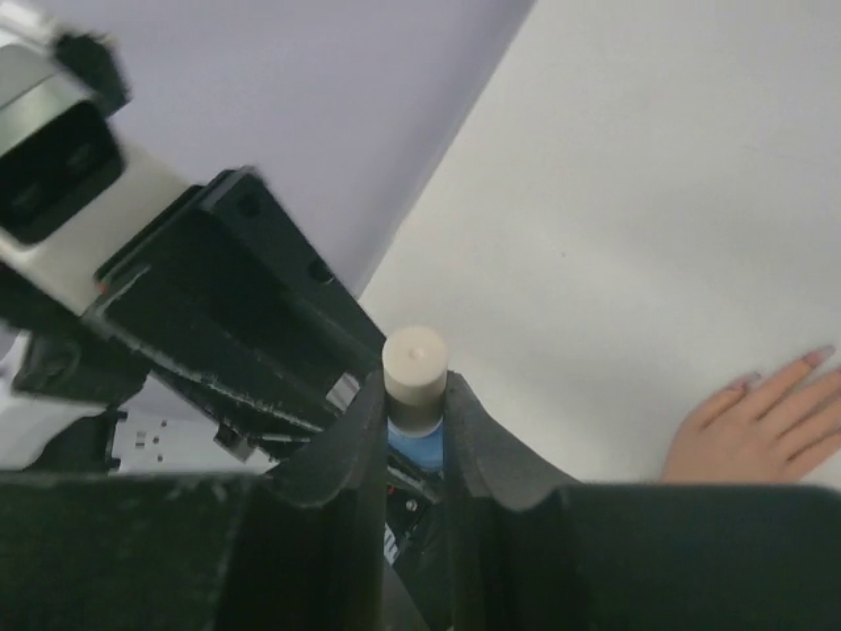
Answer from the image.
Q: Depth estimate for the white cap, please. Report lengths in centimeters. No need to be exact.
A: roughly 12 cm
